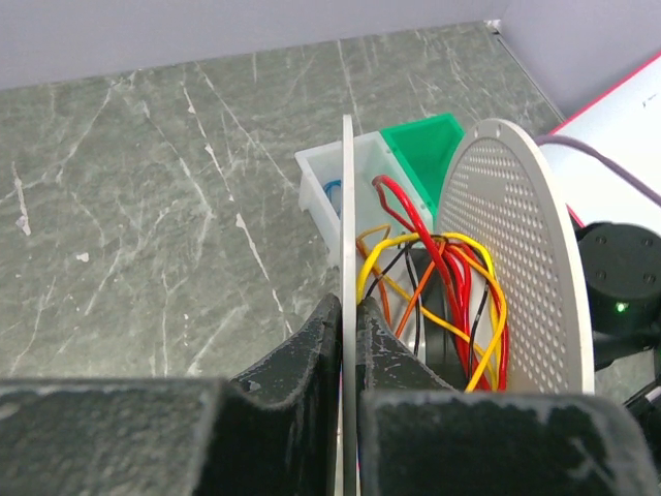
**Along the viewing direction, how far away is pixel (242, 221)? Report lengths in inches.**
23.0 in, roughly.

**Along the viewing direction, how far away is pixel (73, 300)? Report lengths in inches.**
20.0 in, roughly.

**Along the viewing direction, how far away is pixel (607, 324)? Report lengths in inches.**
11.2 in, roughly.

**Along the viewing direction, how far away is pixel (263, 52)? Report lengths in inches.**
28.6 in, roughly.

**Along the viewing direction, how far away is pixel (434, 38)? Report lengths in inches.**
32.3 in, roughly.

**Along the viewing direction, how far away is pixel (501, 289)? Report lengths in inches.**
6.4 in, roughly.

